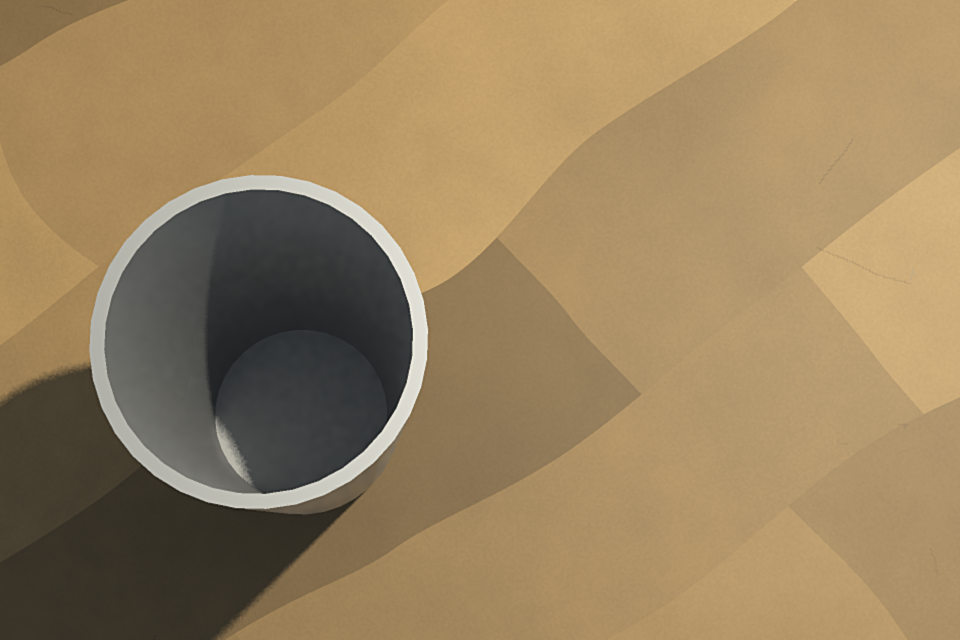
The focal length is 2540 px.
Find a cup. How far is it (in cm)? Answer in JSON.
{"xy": [260, 345], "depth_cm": 62.2}
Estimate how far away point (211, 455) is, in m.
0.597
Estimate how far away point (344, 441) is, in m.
0.618
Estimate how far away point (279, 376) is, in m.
0.621
